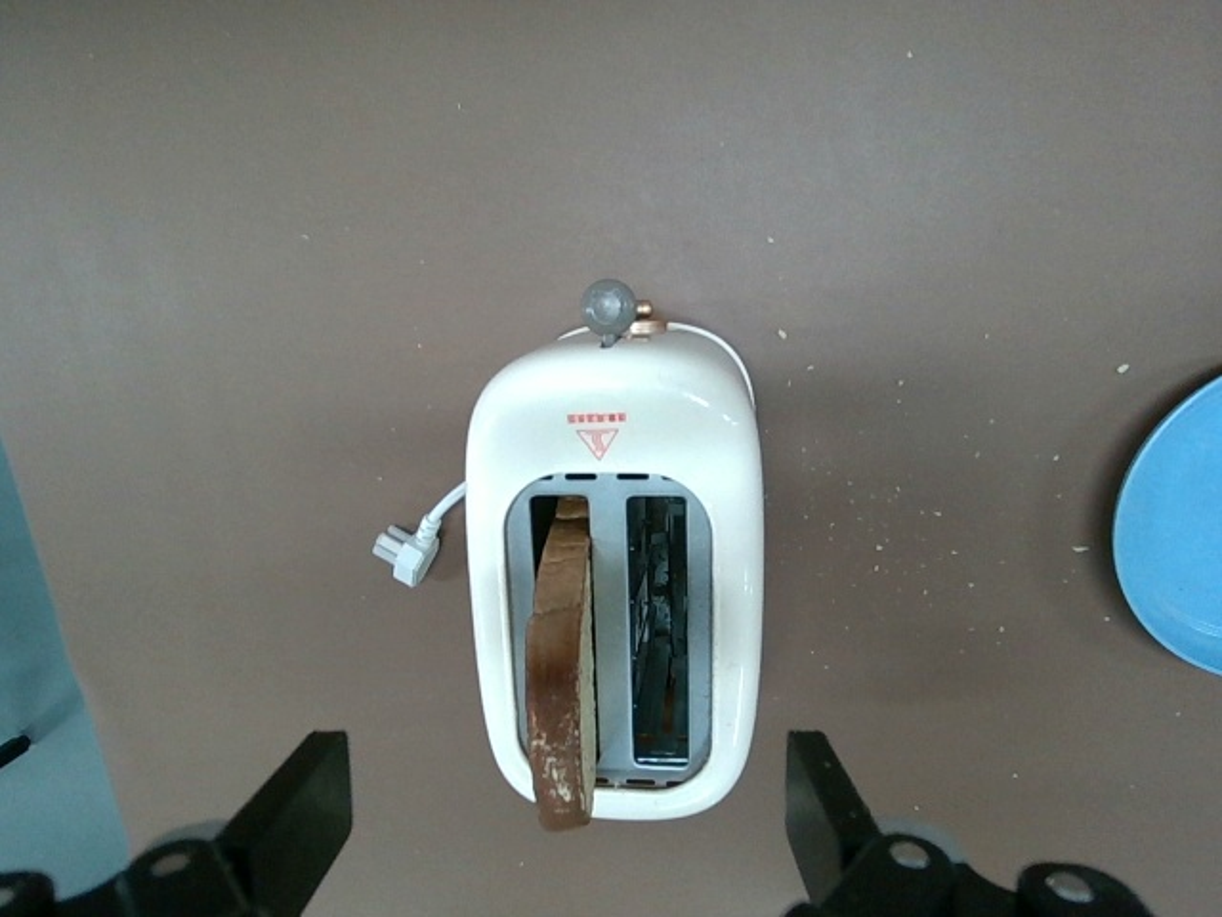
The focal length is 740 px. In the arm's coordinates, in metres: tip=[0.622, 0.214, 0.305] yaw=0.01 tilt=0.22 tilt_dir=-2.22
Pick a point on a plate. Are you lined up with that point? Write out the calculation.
Plate: pixel (1169, 507)
Spot straight below the gripper: (643, 514)
Error right in the image ≈ 0.296 m
Error up in the image ≈ -0.036 m
Image right, in the arm's axes = (cos(yaw), sin(yaw)) = (cos(0.01), sin(0.01)) = (1.000, 0.010)
Image up, in the arm's axes = (-sin(yaw), cos(yaw)) = (-0.010, 1.000)
Move = error right · image right + error up · image up = 0.296 · (1.000, 0.010) + (-0.036) · (-0.010, 1.000) = (0.296, -0.033) m
Target = tip + move = (0.622, 0.214) + (0.296, -0.033) = (0.918, 0.181) m
Length of the move = √(0.296² + (-0.033)²) = 0.298 m
Lined up (within 0.02 m)? 0.298 ≥ 0.02, so no
